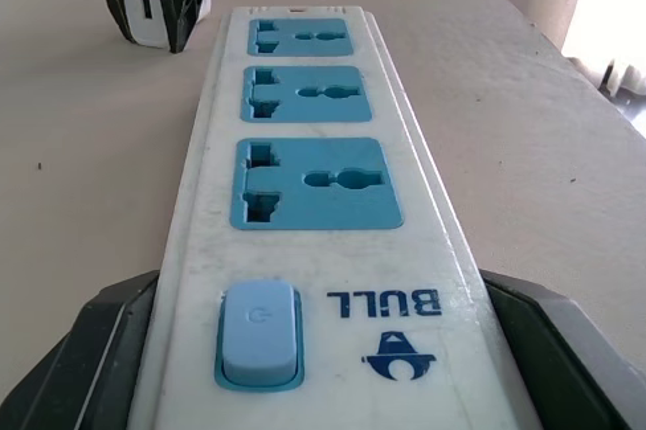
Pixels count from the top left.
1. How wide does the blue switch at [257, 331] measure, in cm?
1.2 centimeters
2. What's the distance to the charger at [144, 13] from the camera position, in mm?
238 millimeters
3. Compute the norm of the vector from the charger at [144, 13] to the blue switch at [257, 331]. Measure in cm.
21.0 centimeters
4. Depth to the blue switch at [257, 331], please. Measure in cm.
7.5 centimeters
